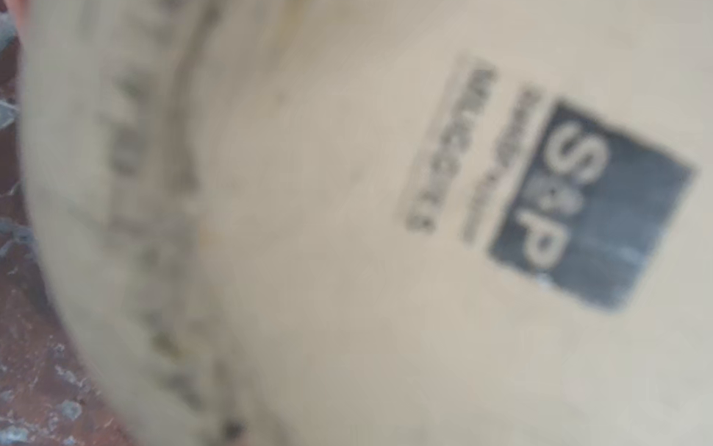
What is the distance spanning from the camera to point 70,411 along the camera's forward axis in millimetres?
143

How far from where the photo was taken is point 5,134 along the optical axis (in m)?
0.124

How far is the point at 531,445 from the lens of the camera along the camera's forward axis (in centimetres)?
3.4

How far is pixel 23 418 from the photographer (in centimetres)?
14.4

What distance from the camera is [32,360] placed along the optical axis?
0.139m

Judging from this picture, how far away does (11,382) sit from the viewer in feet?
0.462
